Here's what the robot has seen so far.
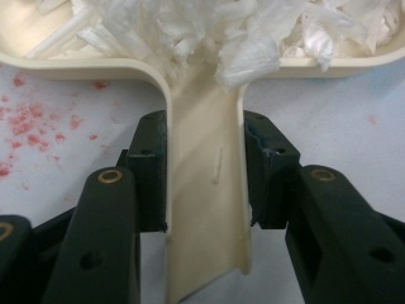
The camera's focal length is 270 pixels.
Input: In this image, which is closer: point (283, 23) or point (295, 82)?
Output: Point (283, 23)
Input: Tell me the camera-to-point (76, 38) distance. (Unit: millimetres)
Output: 87 mm
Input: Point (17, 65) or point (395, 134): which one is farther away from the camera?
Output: Point (395, 134)
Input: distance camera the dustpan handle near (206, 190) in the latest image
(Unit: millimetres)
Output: 88 mm
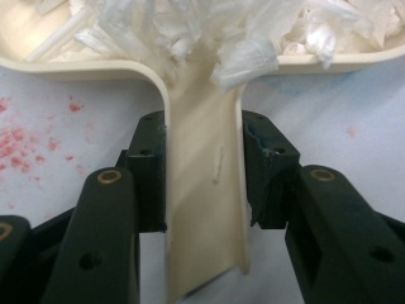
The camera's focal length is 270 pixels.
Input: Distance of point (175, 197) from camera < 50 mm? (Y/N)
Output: N
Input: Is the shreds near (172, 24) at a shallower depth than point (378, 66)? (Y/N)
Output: Y
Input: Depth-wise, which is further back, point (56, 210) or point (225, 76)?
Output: Point (56, 210)
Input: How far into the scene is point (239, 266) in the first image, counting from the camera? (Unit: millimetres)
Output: 83 mm
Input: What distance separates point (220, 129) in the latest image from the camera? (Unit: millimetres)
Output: 95 mm
